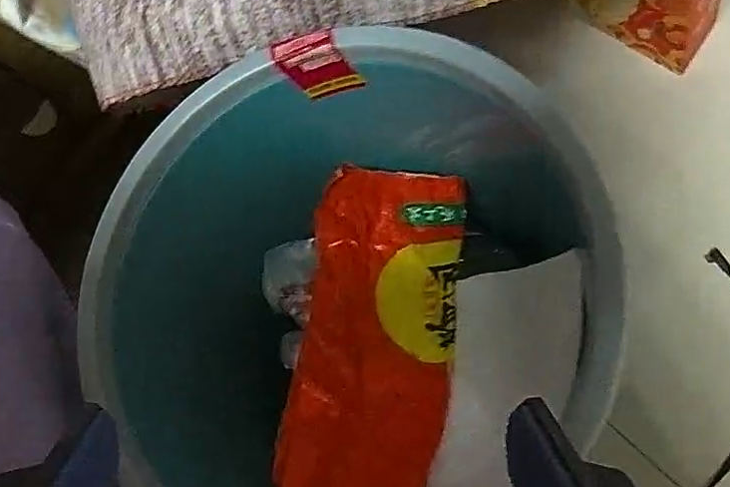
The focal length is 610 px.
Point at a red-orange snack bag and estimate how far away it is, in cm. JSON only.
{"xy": [369, 391], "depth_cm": 28.2}
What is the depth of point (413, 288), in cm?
31.1
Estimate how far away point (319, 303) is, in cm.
31.2
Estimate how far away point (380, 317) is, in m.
0.309
